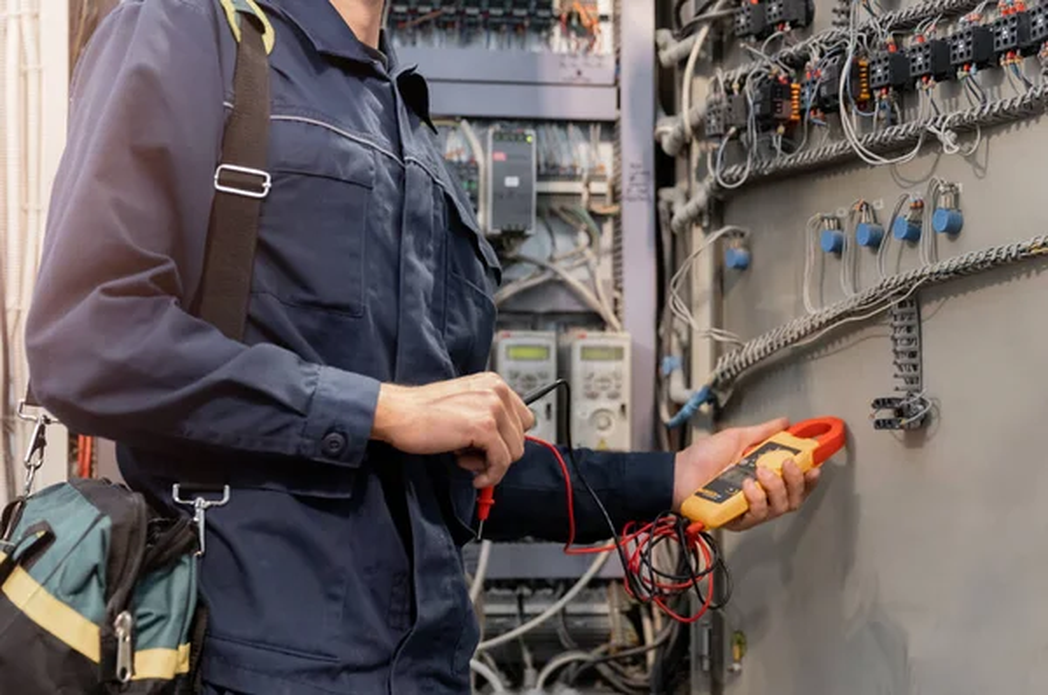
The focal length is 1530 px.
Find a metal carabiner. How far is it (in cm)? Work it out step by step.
Position in the image: (34, 444)
Edge pixels: (25, 402), (27, 496)
Span in pixels = sqrt((27 - 25)^2 + (496 - 402)^2) = 94 px
True span: about 8.5 cm
Depth = focal length * true span / span in pixels = 1530 * 8.5 / 94 = 138.4 cm
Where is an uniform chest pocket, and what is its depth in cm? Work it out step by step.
Position in the image: (315, 219)
Edge pixels: (315, 308), (317, 124)
Span in pixels = sqrt((317 - 315)^2 + (308 - 124)^2) = 184 px
True span: about 16.1 cm
Depth = focal length * true span / span in pixels = 1530 * 16.1 / 184 = 133.9 cm
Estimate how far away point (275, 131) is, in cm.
133.6
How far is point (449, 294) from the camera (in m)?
1.48
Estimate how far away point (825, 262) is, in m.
1.79
